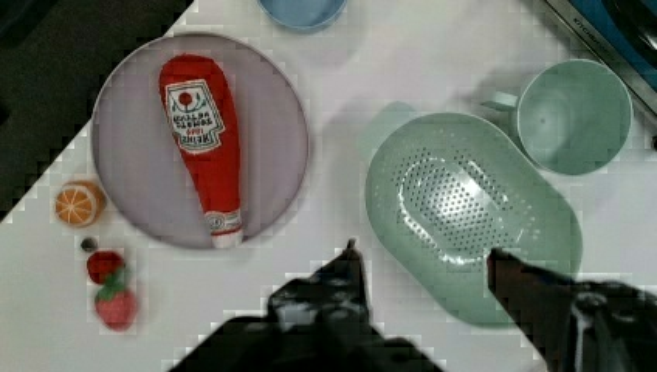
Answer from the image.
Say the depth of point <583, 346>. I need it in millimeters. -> Roughly 120 mm from the viewpoint.
